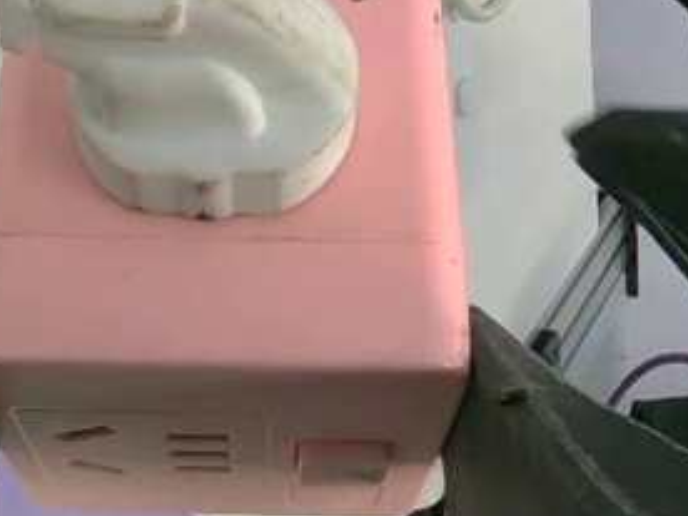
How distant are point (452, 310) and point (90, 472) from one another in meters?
0.059

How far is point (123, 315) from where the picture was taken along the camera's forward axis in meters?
0.120

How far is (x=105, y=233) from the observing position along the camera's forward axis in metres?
0.124

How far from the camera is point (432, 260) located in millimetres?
125

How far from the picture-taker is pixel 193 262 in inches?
4.83

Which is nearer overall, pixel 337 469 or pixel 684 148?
pixel 337 469

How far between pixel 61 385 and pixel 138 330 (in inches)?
0.49

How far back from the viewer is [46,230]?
0.124 meters

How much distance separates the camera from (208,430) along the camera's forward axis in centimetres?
13.6

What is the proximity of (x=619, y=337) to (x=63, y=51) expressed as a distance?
831 mm

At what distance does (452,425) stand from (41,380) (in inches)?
1.97

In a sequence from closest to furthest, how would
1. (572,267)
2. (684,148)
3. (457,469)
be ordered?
(457,469) < (684,148) < (572,267)

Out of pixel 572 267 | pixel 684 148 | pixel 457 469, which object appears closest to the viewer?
pixel 457 469

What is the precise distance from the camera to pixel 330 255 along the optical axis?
12.4 cm

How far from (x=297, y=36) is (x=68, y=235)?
0.119 ft

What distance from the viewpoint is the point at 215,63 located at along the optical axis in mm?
110

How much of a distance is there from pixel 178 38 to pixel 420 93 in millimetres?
37

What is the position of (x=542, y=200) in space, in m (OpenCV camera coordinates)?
(0.122, -0.036, 0.686)

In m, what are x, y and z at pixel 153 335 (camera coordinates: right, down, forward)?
(-0.021, 0.009, 0.120)

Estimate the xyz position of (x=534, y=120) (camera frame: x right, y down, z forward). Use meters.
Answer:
(0.113, -0.083, 0.657)

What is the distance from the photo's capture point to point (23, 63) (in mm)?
134
